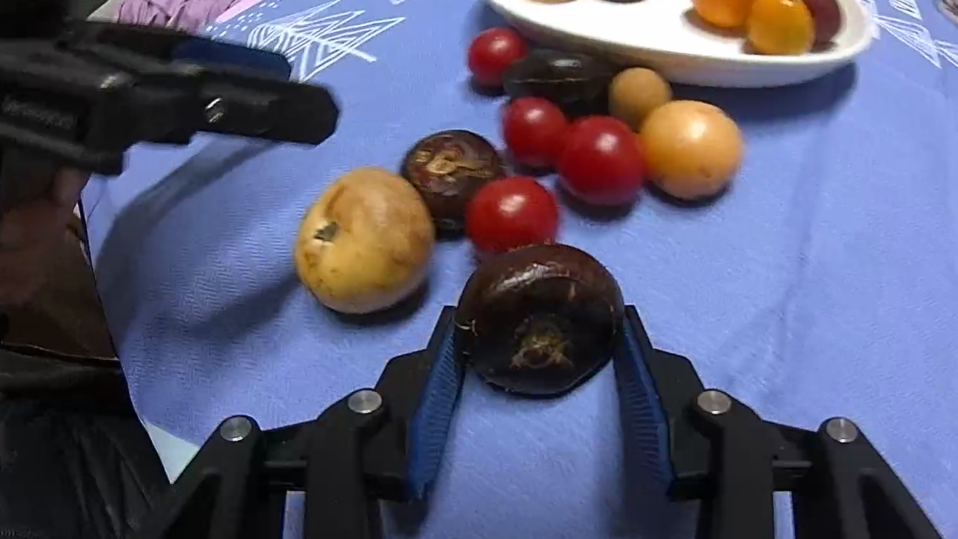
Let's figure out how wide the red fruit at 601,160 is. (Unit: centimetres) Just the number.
2.9
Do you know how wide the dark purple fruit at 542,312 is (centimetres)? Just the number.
3.9
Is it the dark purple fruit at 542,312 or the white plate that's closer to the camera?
dark purple fruit
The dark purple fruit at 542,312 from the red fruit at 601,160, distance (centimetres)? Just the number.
6.3
